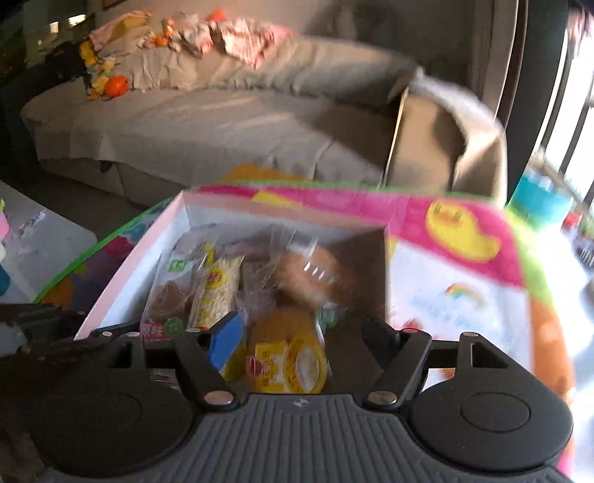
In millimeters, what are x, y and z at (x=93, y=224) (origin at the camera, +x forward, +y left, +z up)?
(964, 922, 127)

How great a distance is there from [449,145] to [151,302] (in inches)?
23.70

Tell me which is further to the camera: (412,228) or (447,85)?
(447,85)

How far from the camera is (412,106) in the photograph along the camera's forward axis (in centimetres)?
49.0

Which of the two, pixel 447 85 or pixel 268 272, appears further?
pixel 447 85

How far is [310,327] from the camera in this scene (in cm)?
18.1

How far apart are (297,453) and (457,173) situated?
64.4 cm

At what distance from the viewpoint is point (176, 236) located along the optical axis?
0.24 meters

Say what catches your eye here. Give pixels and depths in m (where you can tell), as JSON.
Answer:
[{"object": "box", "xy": [260, 206], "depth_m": 0.248}, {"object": "yellow-label bun pack", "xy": [289, 361]}, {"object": "teal bucket", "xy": [538, 196]}]

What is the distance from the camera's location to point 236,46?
1002mm

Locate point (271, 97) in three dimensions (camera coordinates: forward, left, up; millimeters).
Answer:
(973, 122, 617)

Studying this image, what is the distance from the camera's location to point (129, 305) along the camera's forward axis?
0.584 ft

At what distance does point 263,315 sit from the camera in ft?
0.62

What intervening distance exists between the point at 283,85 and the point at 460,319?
3.927 ft

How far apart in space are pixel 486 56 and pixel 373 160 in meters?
0.61

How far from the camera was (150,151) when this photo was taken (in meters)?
0.80

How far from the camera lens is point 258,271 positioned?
211mm

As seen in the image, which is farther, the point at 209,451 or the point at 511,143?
the point at 511,143
